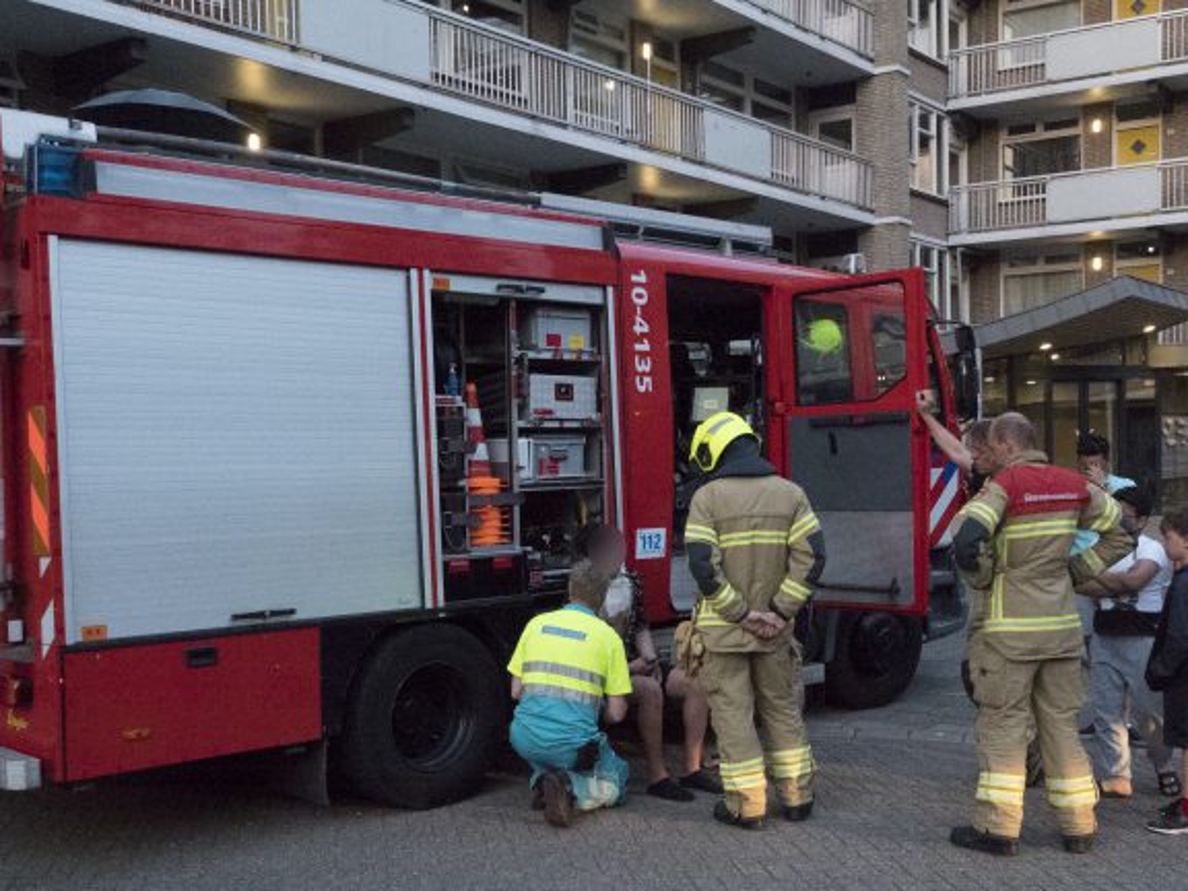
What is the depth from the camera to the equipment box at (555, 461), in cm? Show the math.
Opposite edges: (518, 460), (588, 458)
Actual size across the line of sight: about 35.7 cm
Size in the image = sqrt((588 - 518)^2 + (460 - 458)^2) = 70 px
Focal length: about 1330 px
Depth = focal length * actual size / size in the image = 1330 * 35.7 / 70 = 678.3 cm
